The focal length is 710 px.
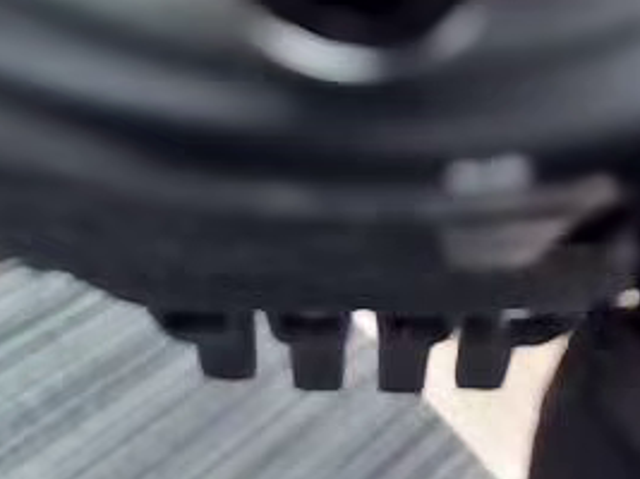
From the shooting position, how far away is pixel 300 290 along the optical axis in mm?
76

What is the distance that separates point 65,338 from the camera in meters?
0.61

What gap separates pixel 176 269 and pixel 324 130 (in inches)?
0.98

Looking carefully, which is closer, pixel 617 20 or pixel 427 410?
pixel 617 20

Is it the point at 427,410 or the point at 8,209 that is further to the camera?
the point at 427,410

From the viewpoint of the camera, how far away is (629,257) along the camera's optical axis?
0.06m

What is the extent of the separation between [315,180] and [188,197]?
0.01m

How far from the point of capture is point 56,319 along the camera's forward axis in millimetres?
621

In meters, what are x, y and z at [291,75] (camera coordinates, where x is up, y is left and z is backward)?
(0.010, 0.002, -0.051)

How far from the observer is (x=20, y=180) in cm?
5.7

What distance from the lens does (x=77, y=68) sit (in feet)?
0.17

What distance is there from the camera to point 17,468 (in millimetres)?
551

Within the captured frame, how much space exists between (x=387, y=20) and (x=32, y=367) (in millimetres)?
609

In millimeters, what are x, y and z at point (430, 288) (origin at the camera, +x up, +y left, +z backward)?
(-5, -11, -73)

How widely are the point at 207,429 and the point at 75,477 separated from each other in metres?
0.11

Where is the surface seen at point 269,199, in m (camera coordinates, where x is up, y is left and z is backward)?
(0.003, 0.004, -0.055)

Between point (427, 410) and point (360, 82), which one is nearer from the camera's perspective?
point (360, 82)

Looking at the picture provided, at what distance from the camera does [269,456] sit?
59.5cm

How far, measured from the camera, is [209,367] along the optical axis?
133mm

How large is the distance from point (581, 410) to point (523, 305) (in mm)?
23

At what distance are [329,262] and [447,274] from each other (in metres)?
0.01
